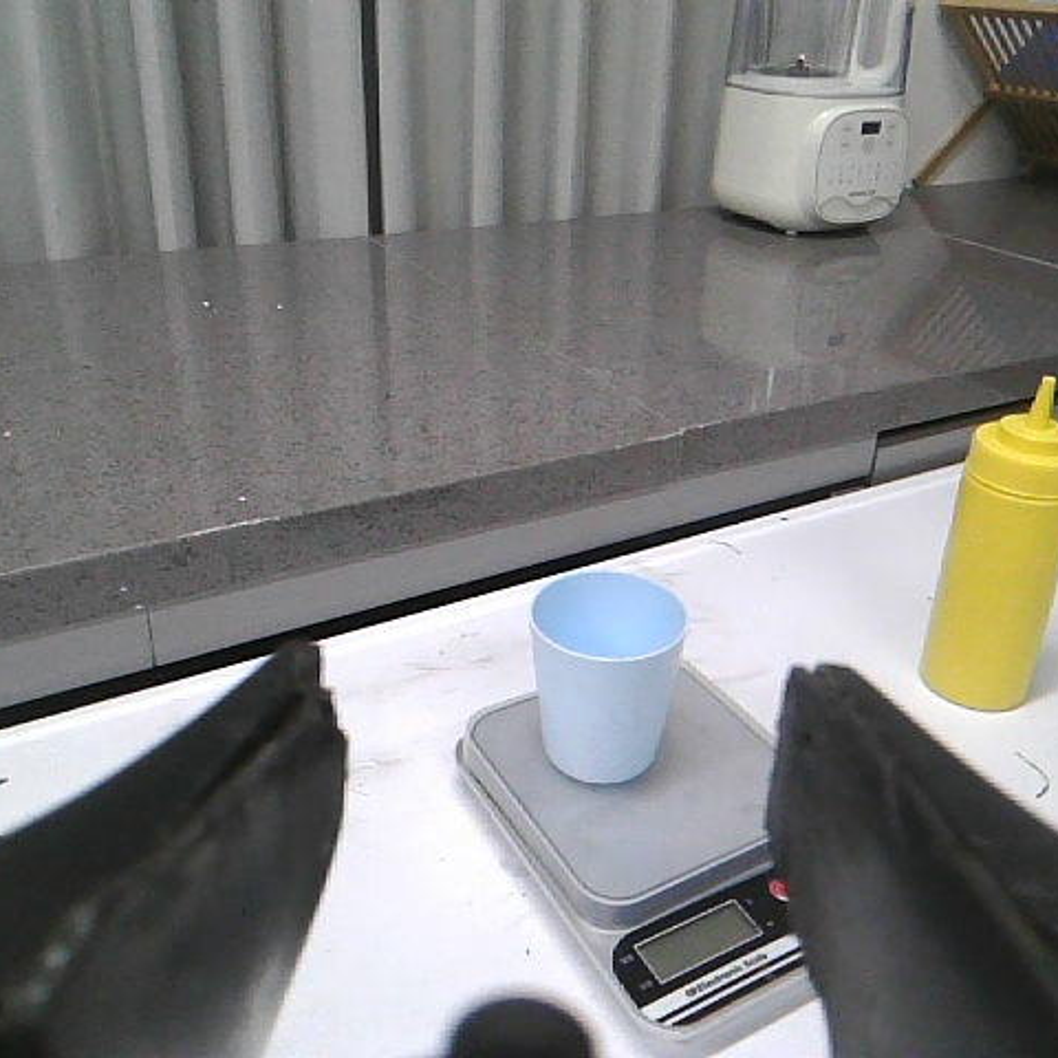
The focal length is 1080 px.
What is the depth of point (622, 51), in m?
1.367
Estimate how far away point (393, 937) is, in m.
0.488
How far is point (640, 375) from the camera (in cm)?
88.2
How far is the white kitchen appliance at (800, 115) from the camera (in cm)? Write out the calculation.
Physical size ≈ 22.2 cm
Endpoints: (720, 114), (903, 117)
Size in the image = √((903 - 720)² + (117 - 114)²) = 183 px
Depth = focal length × physical size / size in the image = 1080 × 22.2 / 183 = 131.0 cm
